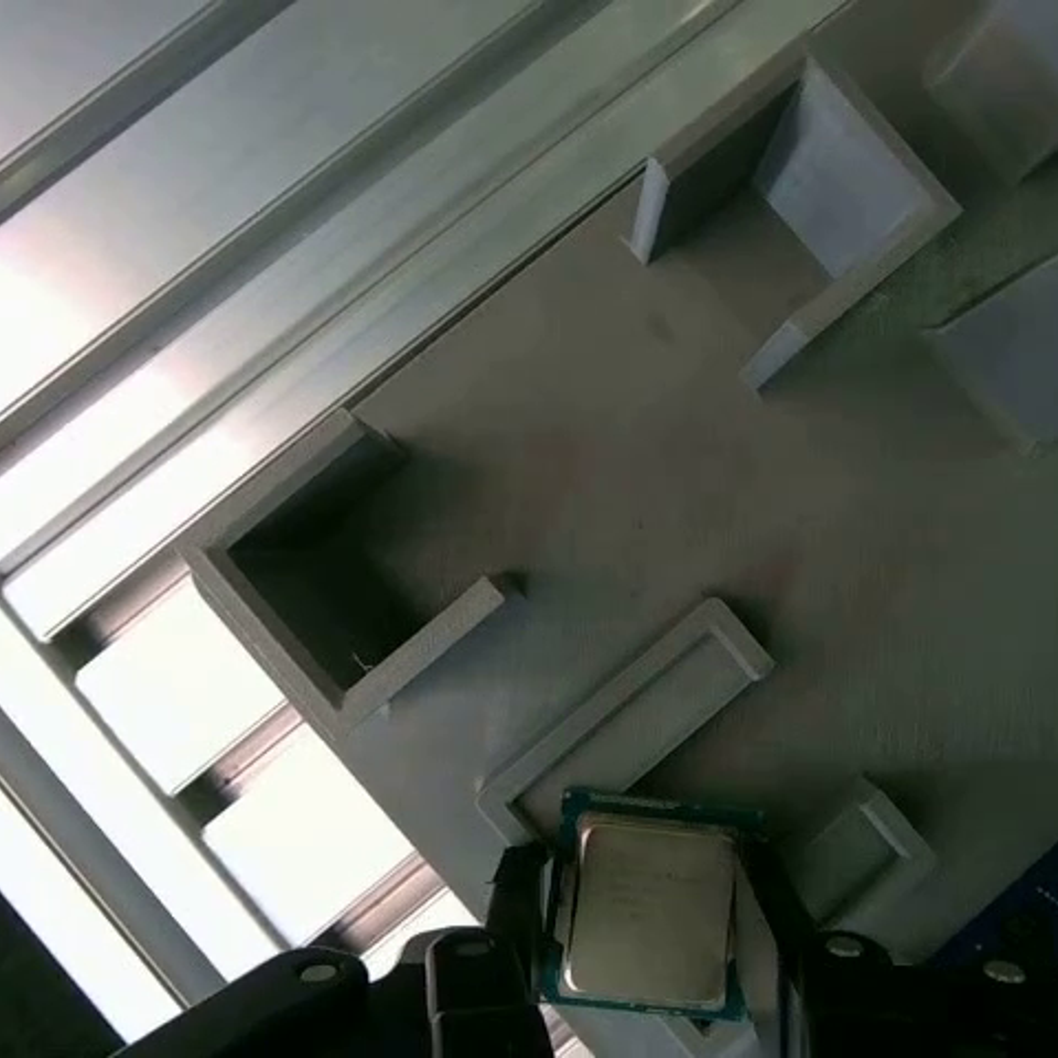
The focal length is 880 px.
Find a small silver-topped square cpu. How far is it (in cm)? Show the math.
Pixel: (651, 920)
Opposite edges: (642, 1004), (661, 820)
Size in the image = √((661 − 642)² + (1004 − 820)²) = 185 px
Physical size ≈ 3.2 cm
Distance = focal length × physical size / size in the image = 880 × 3.2 / 185 = 15.2 cm
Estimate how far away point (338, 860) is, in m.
0.170
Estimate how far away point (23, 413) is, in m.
0.171
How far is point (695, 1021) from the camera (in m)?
0.157
